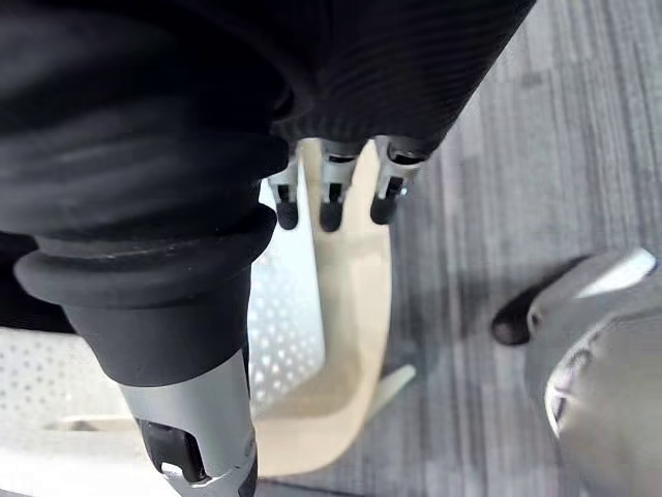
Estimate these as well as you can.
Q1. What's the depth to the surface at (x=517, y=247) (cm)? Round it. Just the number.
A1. 56

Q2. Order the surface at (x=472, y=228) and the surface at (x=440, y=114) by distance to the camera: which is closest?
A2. surface at (x=440, y=114)

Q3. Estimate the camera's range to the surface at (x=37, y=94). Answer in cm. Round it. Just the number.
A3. 4

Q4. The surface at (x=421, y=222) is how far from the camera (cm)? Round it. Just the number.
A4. 64

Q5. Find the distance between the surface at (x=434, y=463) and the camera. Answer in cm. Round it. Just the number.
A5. 59

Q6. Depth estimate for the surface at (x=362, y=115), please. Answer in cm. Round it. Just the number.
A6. 8

